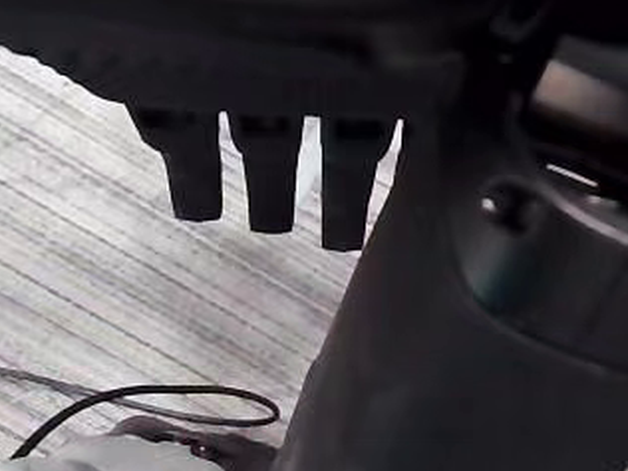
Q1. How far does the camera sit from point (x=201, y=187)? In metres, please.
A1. Point (x=201, y=187) sits about 0.127 m away.

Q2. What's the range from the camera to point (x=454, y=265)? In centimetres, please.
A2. Point (x=454, y=265) sits about 6.2 cm away.

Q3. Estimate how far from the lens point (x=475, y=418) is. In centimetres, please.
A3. 6.5 cm from the camera.

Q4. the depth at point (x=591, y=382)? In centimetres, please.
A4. 6.0 cm or so.

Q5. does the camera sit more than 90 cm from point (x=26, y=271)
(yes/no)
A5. no

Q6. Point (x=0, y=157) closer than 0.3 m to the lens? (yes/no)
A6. no

